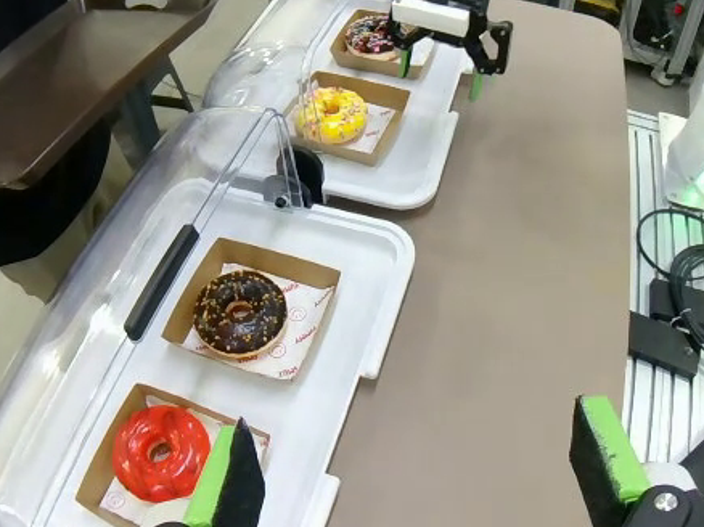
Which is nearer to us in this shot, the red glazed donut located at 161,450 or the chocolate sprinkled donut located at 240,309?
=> The red glazed donut
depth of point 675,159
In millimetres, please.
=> 890 millimetres
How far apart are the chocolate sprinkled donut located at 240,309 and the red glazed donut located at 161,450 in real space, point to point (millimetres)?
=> 157 millimetres
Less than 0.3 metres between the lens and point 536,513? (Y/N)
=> N
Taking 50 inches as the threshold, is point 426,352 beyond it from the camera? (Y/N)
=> N
